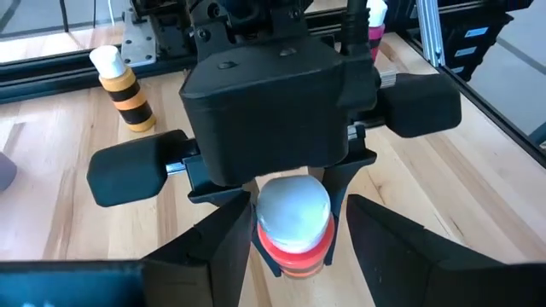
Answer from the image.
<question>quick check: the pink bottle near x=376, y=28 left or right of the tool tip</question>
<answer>Right.</answer>
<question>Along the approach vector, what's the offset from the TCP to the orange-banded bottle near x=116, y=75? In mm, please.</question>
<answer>195 millimeters.</answer>
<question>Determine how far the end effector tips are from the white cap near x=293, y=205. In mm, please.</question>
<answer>12 millimeters.</answer>
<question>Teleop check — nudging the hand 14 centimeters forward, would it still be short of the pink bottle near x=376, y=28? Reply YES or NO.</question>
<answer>YES.</answer>
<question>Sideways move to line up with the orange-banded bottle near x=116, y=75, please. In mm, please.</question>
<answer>Left by 174 millimeters.</answer>
